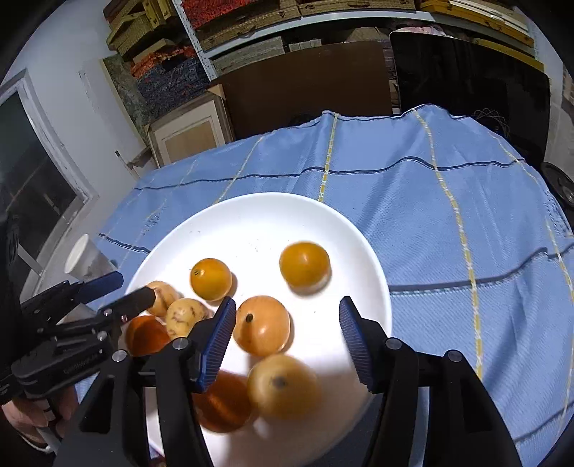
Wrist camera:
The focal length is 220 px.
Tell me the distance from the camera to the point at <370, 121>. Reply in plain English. I'd say 32.7 centimeters.
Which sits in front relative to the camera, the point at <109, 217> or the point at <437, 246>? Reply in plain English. It looks like the point at <437, 246> is nearer.
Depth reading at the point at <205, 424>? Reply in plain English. 9.3 centimeters, roughly.
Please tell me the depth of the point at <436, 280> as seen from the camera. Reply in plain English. Approximately 14.9 centimeters.
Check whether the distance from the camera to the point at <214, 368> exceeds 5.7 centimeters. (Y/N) Y
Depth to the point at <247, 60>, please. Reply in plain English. Estimated at 82.5 centimeters.
